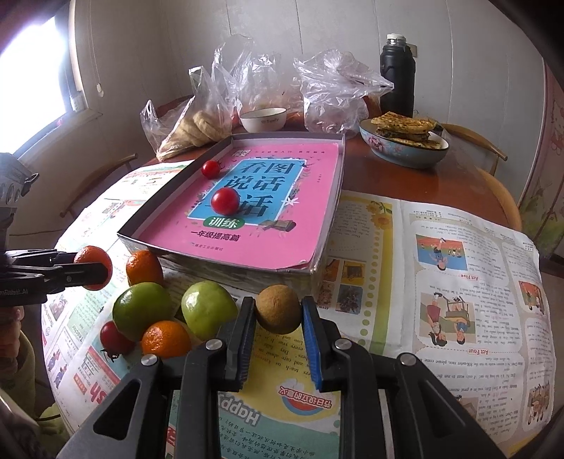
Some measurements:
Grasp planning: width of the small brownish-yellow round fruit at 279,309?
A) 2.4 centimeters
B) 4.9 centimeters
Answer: A
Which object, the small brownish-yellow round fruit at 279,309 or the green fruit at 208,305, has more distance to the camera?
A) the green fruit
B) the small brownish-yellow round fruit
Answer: A
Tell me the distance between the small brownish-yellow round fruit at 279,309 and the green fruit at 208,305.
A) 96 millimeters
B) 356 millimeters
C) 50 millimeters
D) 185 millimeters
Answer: C
